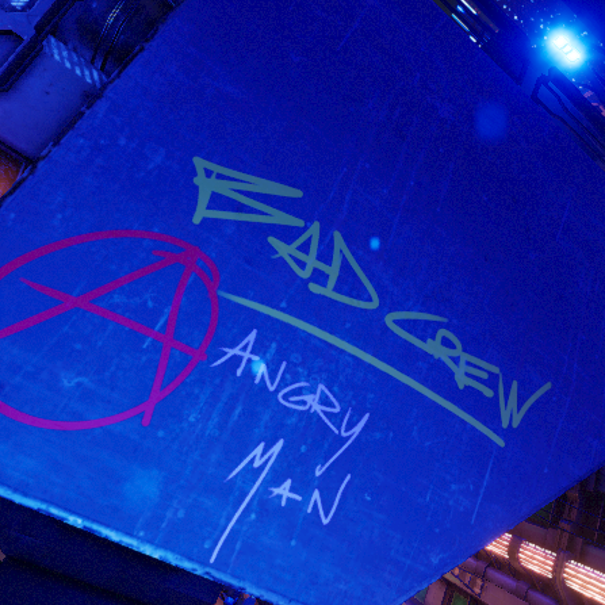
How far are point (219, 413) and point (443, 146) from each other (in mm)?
3588

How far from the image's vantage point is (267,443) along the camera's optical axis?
11.3 feet

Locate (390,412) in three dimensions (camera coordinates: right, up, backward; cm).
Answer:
(81, -99, -391)

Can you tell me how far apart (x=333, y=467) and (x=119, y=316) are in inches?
81.7

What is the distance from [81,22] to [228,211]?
2314mm

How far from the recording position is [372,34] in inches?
177

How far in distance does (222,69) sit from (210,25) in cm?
41

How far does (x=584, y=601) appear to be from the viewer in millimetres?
12448

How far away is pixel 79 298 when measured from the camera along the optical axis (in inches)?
122

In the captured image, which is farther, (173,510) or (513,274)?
(513,274)

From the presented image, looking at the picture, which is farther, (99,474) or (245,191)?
(245,191)

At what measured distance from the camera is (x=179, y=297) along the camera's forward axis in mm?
3360

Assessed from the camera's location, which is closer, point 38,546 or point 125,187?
point 125,187

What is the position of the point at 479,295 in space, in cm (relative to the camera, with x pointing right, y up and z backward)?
(190, 7, -452)

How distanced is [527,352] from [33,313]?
462 centimetres

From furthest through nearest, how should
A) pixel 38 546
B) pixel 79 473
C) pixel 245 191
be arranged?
pixel 38 546 > pixel 245 191 > pixel 79 473

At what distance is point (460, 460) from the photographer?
4121 mm

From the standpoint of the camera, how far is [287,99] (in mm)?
3978

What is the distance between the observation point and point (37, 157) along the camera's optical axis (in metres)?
3.14

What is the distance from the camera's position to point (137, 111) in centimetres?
345

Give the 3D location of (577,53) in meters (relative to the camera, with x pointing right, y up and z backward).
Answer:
(6.39, 5.78, -9.63)

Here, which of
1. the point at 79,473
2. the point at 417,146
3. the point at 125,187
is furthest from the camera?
the point at 417,146

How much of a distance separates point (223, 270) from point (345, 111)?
80.6 inches
